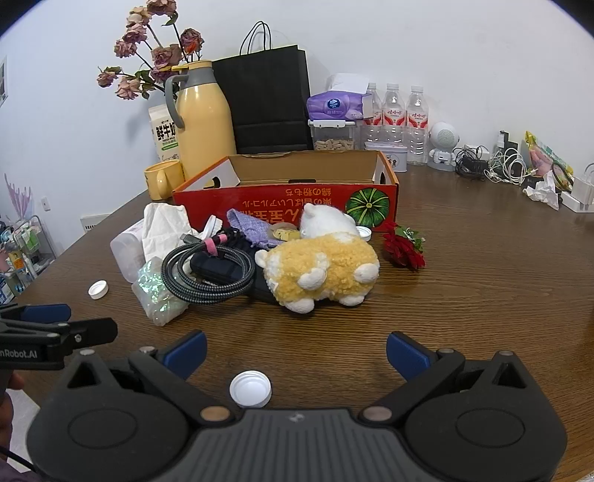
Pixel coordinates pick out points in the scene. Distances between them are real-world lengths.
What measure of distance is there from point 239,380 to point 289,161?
0.476 m

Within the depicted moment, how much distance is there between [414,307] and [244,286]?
0.536 ft

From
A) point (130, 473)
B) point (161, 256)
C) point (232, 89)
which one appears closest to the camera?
point (130, 473)

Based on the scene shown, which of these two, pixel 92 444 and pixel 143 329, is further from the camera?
pixel 143 329

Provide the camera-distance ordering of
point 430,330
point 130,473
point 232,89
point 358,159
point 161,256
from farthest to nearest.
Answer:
1. point 232,89
2. point 358,159
3. point 161,256
4. point 430,330
5. point 130,473

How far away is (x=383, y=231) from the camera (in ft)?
1.209

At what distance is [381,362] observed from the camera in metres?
0.206

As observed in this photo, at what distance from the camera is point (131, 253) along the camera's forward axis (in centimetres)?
29.5

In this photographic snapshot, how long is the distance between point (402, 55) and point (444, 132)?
247 millimetres

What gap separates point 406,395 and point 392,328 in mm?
180

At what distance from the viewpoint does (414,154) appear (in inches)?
26.24

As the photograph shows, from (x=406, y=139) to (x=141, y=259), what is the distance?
67.9cm

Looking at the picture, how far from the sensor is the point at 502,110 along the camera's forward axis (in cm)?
53.8

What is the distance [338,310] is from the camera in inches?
10.20

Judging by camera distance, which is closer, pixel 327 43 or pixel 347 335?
pixel 347 335

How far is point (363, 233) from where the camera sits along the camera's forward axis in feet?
1.170

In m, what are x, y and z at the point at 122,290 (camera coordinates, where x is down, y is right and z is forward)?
(0.030, -0.232, 0.311)

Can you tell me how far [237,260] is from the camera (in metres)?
0.281

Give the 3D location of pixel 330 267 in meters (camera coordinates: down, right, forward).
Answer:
(0.000, 0.027, 0.225)

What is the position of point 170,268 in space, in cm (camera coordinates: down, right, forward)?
(0.0, -12.2, 24.6)

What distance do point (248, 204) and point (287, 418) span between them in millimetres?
350

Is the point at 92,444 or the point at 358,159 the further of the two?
the point at 358,159

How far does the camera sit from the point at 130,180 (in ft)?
3.079
